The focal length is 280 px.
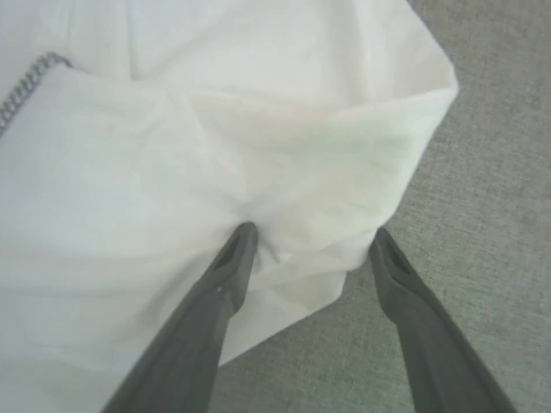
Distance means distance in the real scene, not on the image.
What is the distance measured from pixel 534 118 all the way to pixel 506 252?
0.05 meters

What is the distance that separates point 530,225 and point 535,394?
6.3 centimetres

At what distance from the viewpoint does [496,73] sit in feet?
0.30

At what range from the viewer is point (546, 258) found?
9.2cm

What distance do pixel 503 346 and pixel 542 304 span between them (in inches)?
0.84

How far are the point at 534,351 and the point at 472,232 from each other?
5.1 cm

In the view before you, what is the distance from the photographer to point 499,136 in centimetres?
9.3

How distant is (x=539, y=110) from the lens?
0.09 meters

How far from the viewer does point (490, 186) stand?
93 mm

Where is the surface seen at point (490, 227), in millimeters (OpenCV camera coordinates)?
(77, 8, 93)

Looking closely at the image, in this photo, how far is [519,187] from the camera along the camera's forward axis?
0.09 meters

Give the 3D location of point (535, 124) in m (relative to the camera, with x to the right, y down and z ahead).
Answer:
(0.094, -0.030, 0.091)

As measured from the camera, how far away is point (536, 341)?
9.2cm

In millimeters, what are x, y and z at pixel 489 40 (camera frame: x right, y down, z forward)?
(77, -60, 93)

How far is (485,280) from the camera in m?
0.09

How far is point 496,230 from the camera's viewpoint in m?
0.09

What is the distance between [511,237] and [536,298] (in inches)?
0.97
